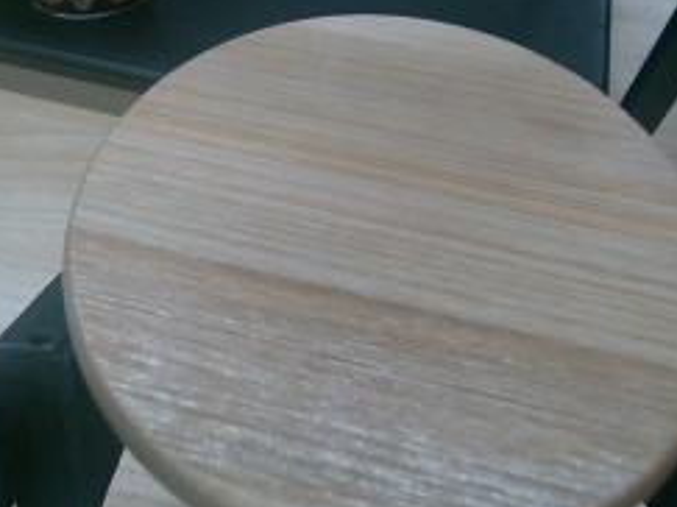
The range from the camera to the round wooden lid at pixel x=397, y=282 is 7.2 cm.
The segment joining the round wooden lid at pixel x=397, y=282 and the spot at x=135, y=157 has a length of 3.9 cm.
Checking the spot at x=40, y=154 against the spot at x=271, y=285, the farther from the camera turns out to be the spot at x=40, y=154.
